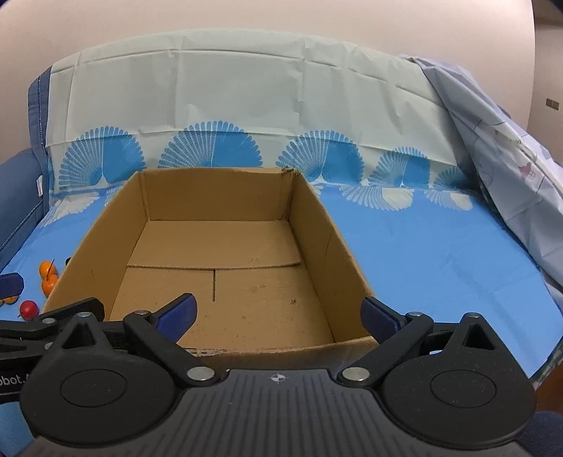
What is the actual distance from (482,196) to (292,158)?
78.5cm

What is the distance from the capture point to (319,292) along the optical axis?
33.5 centimetres

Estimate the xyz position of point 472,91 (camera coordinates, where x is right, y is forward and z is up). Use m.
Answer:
(0.652, 0.601, 0.489)

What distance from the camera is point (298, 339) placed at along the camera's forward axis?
28.4 cm

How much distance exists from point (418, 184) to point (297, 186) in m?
0.596

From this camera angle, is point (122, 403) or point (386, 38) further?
point (386, 38)

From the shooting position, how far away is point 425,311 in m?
0.353

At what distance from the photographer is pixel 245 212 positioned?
478mm

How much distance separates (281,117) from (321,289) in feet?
1.617

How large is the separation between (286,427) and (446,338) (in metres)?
0.069

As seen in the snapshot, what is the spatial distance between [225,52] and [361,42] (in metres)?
0.503

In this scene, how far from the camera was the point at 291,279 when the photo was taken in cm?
36.9

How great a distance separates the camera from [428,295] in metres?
0.384

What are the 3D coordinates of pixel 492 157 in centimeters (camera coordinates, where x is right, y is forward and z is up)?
(72.8, 64.3, 27.0)

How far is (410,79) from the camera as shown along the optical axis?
0.669m

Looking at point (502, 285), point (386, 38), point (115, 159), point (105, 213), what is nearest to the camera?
point (105, 213)

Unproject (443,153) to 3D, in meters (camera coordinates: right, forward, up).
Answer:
(0.591, 0.775, 0.298)

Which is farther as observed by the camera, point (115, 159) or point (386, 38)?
point (386, 38)

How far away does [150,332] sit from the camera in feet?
0.242

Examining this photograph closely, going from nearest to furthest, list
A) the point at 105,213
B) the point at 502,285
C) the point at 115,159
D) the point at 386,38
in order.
the point at 105,213
the point at 502,285
the point at 115,159
the point at 386,38

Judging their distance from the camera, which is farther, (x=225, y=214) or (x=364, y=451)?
(x=225, y=214)

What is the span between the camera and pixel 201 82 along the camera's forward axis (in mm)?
553

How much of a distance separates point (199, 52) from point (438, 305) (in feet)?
2.494
